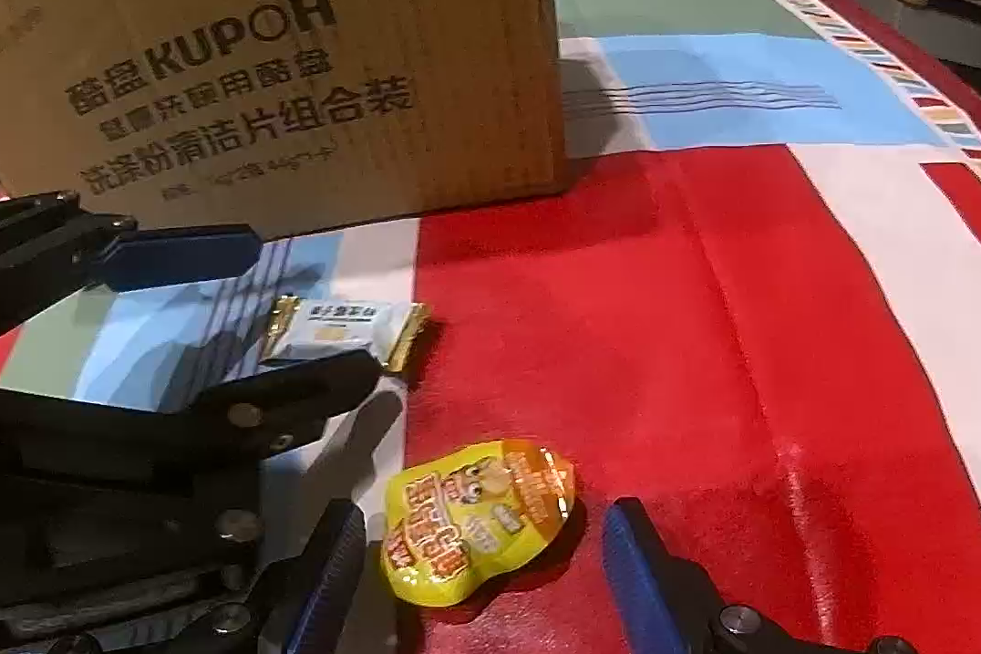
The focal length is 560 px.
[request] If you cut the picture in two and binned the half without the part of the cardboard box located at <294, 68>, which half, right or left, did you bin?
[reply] right
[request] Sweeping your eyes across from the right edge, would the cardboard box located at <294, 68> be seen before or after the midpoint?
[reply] after
